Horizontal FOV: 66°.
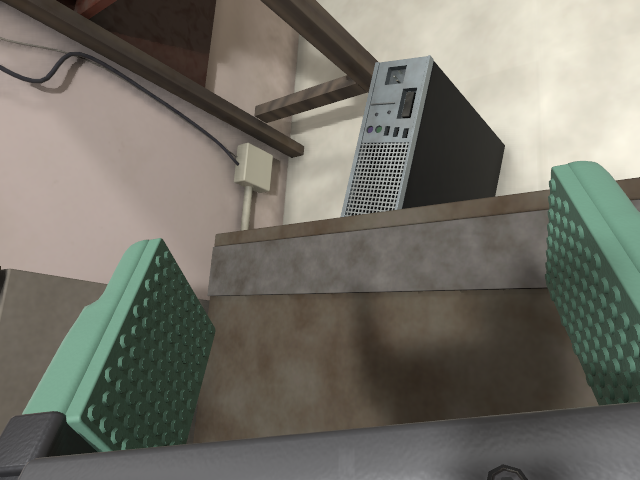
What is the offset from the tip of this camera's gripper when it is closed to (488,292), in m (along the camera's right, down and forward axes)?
(0.101, 0.029, 0.196)

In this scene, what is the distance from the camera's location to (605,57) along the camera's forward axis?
84.6 cm

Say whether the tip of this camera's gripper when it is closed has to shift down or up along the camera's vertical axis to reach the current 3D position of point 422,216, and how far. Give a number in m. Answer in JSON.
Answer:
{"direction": "up", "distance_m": 0.023}

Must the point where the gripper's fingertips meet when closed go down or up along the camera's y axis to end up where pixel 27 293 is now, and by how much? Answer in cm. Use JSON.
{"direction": "down", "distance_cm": 3.4}

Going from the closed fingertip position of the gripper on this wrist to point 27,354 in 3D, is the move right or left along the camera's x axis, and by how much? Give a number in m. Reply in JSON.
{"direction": "left", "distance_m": 0.223}

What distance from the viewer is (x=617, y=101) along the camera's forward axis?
32.24 inches

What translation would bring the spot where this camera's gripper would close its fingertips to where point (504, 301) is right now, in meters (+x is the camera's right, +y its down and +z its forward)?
(0.109, 0.034, 0.188)

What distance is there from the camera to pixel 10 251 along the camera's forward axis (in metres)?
0.72

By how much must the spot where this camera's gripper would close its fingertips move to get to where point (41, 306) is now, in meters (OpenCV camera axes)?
(-0.218, 0.044, 0.239)

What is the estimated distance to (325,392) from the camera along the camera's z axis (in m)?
0.39

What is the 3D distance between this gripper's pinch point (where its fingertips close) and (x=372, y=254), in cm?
25.5

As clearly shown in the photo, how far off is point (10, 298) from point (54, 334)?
4.2 cm

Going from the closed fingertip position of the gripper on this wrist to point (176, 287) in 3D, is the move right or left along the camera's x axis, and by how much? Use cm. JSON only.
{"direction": "left", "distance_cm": 4.8}

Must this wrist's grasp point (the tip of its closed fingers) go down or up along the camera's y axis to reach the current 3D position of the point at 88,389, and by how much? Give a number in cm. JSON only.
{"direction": "down", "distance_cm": 2.3}

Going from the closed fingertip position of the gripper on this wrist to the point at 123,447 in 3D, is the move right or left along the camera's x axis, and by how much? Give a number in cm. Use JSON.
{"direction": "left", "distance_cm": 4.9}

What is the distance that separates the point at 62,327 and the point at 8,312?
0.133ft

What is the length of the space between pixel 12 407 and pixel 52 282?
91 millimetres

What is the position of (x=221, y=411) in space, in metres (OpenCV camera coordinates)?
(-0.089, 0.155, 0.447)

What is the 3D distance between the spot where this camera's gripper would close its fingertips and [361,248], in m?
0.26

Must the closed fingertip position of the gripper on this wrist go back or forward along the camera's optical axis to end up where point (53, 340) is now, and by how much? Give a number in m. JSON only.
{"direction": "forward", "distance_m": 0.244}
